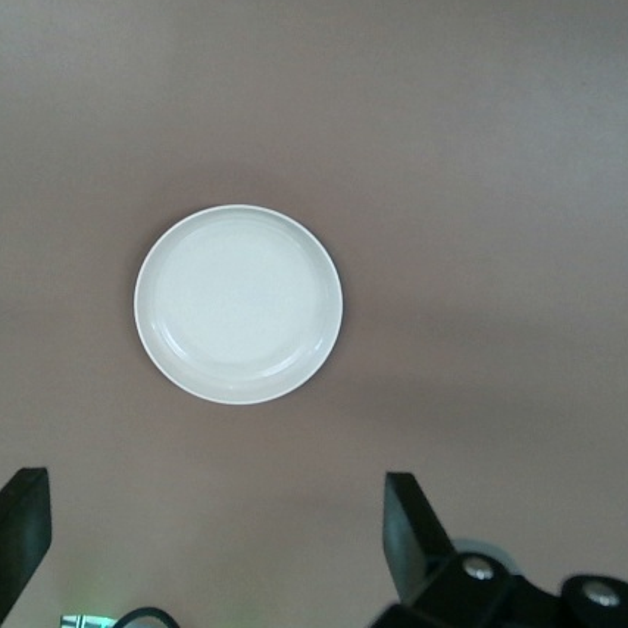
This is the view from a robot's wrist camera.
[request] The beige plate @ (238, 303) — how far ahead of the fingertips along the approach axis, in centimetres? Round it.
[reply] 40
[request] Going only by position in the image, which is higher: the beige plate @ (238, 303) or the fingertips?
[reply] The beige plate @ (238, 303)
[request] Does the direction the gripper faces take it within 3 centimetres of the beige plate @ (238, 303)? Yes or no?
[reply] Yes
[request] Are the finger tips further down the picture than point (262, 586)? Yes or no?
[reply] No
